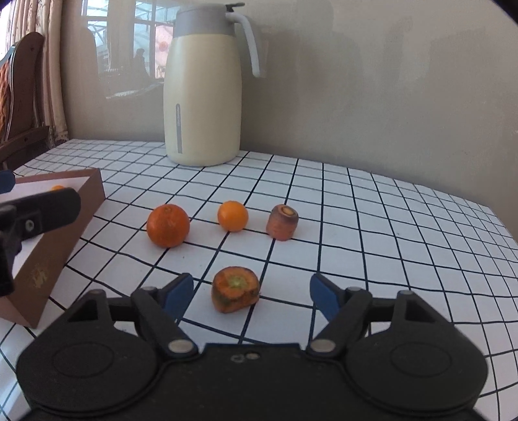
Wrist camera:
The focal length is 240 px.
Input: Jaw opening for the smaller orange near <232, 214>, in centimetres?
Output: 3 cm
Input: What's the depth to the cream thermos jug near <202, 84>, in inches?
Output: 12 in
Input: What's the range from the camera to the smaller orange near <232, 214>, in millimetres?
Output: 238 mm
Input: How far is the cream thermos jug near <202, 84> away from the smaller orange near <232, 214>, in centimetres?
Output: 21 cm
